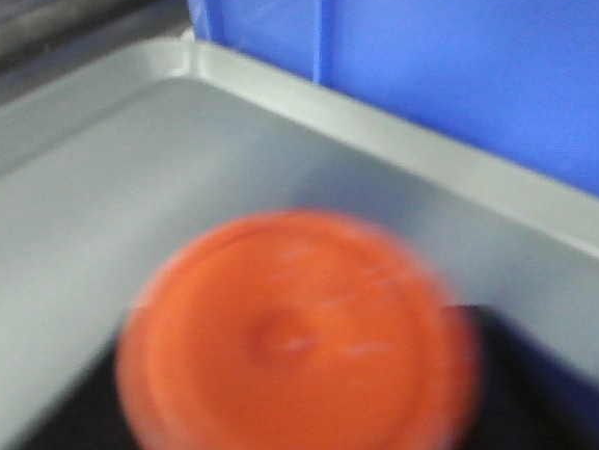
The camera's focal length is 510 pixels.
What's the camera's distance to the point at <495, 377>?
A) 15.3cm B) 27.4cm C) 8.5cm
C)
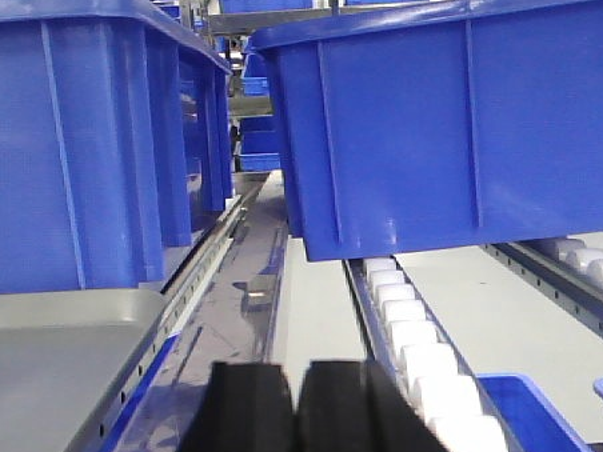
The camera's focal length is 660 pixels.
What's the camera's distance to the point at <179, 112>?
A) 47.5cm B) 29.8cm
A)
